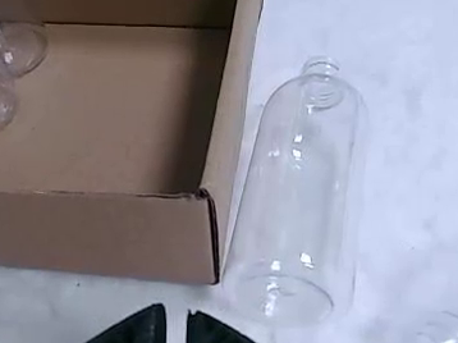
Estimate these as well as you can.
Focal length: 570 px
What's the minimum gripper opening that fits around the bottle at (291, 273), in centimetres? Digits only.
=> 5
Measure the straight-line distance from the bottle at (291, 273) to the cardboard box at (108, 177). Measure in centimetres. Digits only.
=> 9
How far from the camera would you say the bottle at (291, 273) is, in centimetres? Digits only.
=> 22
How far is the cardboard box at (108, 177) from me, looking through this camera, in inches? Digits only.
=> 10
